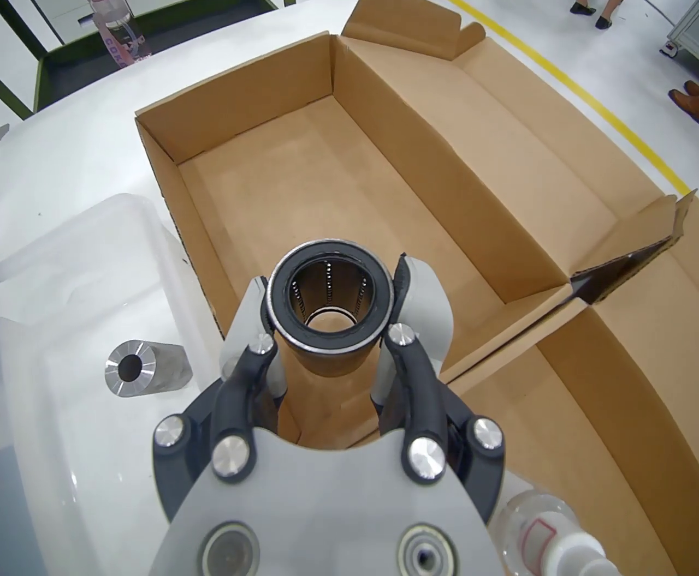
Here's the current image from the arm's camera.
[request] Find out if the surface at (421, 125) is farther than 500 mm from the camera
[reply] no
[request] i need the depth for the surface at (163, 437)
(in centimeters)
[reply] ~6.6 cm
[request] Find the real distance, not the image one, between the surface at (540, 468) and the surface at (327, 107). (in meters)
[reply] ~0.399 m
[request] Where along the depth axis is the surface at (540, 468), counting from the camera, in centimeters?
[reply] ~18.0 cm
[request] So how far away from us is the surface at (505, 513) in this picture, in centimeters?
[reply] ~10.6 cm
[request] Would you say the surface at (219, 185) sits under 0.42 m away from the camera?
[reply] yes
